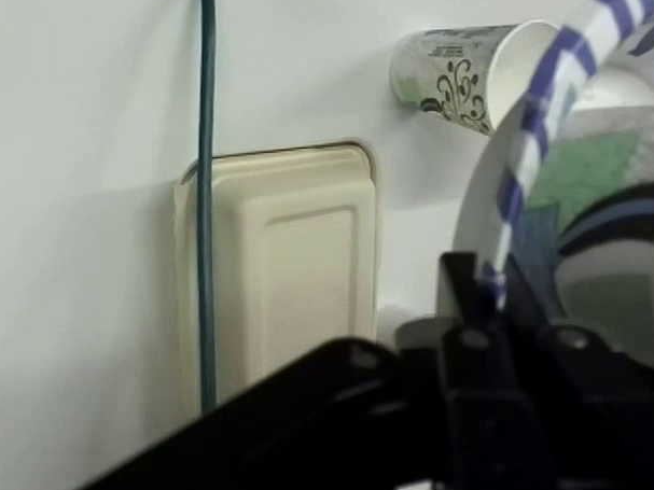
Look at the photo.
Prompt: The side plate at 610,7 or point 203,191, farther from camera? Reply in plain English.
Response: It's point 203,191.

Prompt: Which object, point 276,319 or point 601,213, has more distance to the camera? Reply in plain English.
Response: Farther: point 276,319

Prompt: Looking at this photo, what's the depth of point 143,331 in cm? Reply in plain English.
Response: Depth: 53.0 centimeters.

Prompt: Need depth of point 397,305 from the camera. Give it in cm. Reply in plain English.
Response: The depth is 67.0 centimeters.

